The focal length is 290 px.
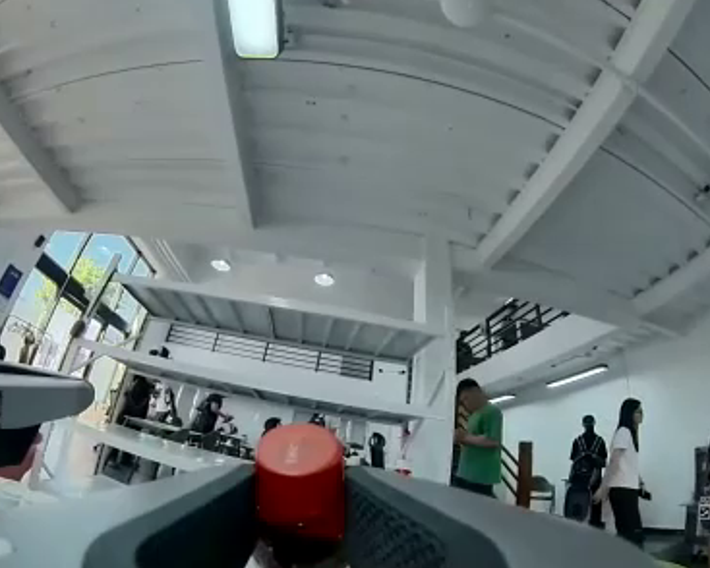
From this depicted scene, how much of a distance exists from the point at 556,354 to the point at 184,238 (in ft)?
14.599

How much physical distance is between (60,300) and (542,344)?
800.2 cm

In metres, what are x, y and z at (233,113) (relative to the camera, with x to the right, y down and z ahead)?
(-0.615, -0.944, 1.391)

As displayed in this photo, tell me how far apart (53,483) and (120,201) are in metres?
2.418

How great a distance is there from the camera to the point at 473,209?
210.3 cm

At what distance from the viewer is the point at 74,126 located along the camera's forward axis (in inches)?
57.52

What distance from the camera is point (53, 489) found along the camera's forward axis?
72.0 centimetres

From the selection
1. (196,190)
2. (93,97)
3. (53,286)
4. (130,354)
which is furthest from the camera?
(53,286)

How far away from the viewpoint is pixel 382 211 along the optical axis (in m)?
2.221

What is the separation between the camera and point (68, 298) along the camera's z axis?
3.913 metres

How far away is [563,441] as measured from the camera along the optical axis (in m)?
3.702

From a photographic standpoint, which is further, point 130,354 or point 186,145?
point 186,145

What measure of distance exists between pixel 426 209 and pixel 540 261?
1.198m

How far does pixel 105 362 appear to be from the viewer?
5125 mm

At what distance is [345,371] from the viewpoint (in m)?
7.336

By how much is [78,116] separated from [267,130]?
1.444 meters

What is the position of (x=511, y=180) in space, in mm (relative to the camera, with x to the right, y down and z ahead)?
(1033, -687, 1841)

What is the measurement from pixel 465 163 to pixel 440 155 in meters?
0.168

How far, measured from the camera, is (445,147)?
1711 mm

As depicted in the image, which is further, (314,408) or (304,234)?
(304,234)

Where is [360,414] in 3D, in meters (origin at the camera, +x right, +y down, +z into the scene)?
(0.054, 0.811, 1.714)

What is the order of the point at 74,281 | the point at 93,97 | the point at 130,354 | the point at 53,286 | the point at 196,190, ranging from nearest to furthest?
the point at 130,354 < the point at 93,97 < the point at 196,190 < the point at 53,286 < the point at 74,281

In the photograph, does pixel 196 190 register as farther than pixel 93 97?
Yes
